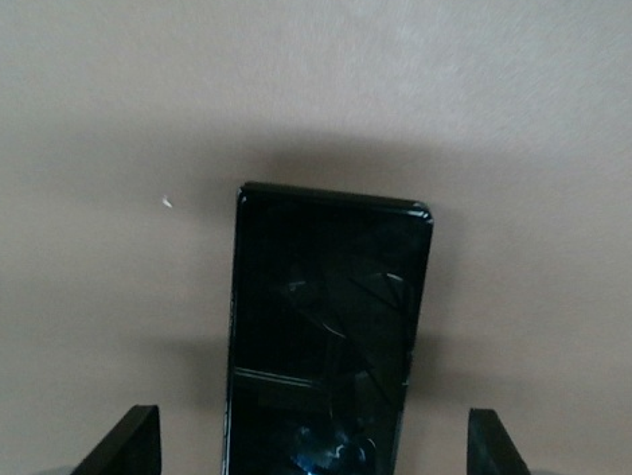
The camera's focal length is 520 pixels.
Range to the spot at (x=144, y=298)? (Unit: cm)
It's roughly 21.6 cm from the lens.
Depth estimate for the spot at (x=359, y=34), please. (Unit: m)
0.183 m or so.
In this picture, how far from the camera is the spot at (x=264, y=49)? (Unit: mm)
187 mm, roughly.
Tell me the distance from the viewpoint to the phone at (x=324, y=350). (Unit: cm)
It's 18.7 cm away.
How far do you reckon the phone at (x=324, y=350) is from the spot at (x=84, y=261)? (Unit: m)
About 0.104 m, straight-line.
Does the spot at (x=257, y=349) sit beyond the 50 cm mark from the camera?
No
